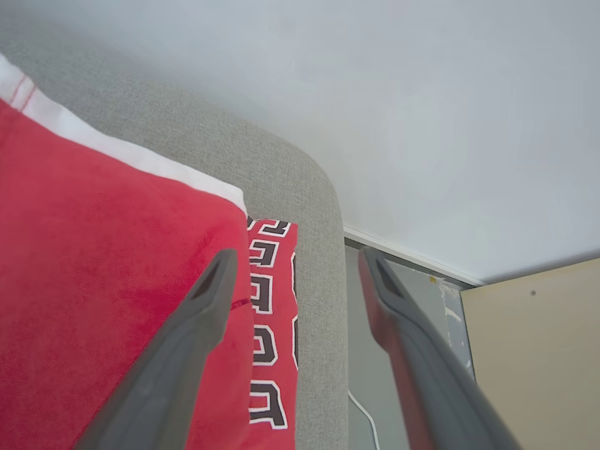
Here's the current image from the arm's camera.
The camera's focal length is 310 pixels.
Determine whether the point at (192, 124) is located at a distance greater than 400 mm from the camera. Return a boolean.
Answer: False
Please estimate how far the point at (345, 120) lies from the point at (355, 170). Roughly is fine.
Answer: 100 mm
How far does the camera sit from the point at (355, 170)? Roughly is fine.
Answer: 514 mm
